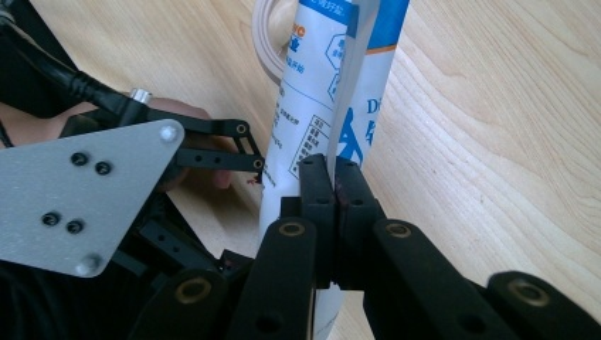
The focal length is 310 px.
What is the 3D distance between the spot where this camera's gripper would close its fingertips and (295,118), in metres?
0.04

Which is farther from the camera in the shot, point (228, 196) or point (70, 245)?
point (228, 196)

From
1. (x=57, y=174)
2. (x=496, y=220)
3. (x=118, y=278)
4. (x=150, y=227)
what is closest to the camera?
(x=57, y=174)

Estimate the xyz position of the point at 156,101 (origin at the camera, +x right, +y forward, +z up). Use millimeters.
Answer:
(-89, 191, 43)

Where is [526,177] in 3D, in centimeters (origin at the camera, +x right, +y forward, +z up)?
(19.4, 26.1, -0.7)

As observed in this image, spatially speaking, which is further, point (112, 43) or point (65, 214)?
point (112, 43)

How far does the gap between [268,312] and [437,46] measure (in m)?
0.28

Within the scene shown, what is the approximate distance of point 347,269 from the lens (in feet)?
0.27

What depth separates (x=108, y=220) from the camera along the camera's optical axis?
0.12 m

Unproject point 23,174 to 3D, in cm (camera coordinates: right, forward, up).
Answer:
(-9.3, 10.3, -0.2)

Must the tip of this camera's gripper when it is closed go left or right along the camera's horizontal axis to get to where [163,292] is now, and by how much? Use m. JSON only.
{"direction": "left", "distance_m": 0.033}

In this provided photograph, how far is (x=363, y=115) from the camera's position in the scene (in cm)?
11.7

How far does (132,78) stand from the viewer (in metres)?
0.27

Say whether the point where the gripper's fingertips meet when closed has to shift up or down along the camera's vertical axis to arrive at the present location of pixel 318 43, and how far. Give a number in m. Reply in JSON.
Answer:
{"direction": "up", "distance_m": 0.056}

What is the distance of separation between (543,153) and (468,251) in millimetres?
106

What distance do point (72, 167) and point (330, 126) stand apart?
0.315ft

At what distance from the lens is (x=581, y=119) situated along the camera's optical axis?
0.26 metres

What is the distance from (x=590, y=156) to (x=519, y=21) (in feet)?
0.43

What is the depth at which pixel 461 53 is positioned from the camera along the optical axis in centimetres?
26.5

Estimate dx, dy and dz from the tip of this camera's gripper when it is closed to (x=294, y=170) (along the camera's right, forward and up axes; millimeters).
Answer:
(-12, 29, 6)

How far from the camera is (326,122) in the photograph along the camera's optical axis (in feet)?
0.43

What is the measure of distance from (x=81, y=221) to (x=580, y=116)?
361 mm

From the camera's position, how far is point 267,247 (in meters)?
0.07

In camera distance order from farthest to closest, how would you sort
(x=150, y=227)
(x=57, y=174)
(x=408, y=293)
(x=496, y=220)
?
(x=496, y=220) → (x=150, y=227) → (x=57, y=174) → (x=408, y=293)

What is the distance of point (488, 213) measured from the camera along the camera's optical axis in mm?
261

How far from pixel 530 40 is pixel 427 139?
0.12 meters

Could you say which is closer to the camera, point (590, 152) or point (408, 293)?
point (408, 293)
